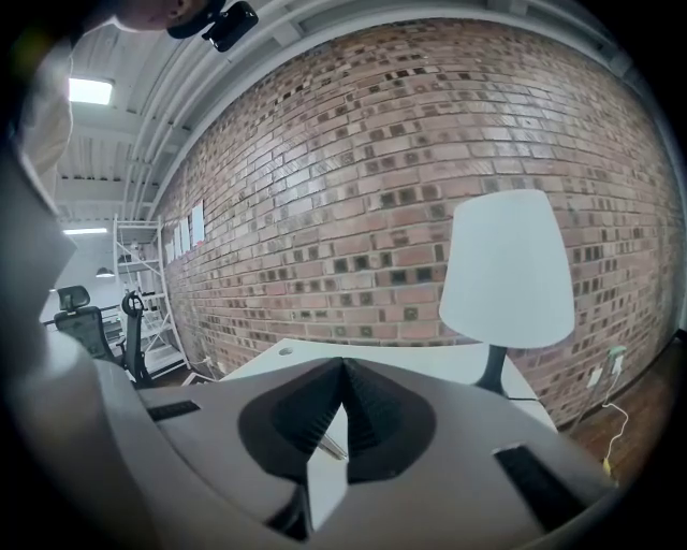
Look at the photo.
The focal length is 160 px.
If I'm looking through this camera, how far away is point (373,202)?
(a) 698 millimeters
(b) 208 millimeters
(c) 311 millimeters
(d) 466 millimeters
-> d
Looking at this photo, would you say point (297,258) is nearer to the camera than point (223,287)?
(a) Yes
(b) No
-> a
what is distance of point (296,346) to the camera
(a) 575 millimeters
(b) 942 millimeters
(c) 350 millimeters
-> a
